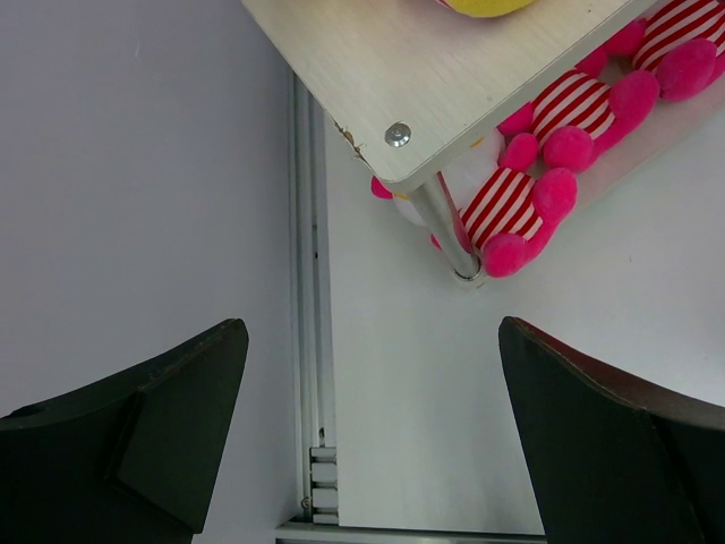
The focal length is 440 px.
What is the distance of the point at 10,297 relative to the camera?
28.2cm

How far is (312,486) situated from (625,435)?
1.797 feet

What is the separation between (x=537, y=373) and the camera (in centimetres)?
11.4

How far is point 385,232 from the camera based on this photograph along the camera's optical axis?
0.572 meters

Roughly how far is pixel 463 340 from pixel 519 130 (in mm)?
235

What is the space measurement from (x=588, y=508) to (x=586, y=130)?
38.4 cm

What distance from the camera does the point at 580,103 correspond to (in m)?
0.394

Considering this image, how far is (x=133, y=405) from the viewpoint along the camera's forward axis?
81 mm

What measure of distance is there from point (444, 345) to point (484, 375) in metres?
0.056

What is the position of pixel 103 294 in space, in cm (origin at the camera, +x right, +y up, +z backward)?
(-21.2, -1.7, -35.3)

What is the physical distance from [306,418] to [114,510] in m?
0.522

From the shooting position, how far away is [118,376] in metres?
0.093

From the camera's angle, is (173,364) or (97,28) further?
(97,28)

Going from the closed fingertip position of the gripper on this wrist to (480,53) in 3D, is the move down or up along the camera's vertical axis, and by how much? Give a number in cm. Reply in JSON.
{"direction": "up", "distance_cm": 11.7}

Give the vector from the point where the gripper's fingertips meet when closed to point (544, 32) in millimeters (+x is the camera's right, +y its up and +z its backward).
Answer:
(75, 123, -40)

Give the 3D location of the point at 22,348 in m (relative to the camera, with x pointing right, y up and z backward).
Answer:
(-0.225, -0.049, -0.284)

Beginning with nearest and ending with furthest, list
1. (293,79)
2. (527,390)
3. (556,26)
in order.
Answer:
1. (527,390)
2. (556,26)
3. (293,79)

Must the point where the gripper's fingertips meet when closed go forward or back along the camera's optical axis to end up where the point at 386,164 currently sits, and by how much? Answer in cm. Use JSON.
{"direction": "forward", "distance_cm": 5.2}

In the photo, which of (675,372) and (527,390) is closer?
(527,390)

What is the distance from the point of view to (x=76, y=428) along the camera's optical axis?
66 millimetres

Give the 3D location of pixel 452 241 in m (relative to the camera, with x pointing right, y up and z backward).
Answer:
(0.066, 0.024, -0.344)

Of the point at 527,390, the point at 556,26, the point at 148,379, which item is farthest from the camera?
the point at 556,26

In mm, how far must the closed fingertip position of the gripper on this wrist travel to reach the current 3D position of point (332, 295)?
432

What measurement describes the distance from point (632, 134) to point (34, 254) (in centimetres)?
52.5

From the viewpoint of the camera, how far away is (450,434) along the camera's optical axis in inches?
19.46

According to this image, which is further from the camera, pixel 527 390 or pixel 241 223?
pixel 241 223

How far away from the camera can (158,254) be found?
415 mm
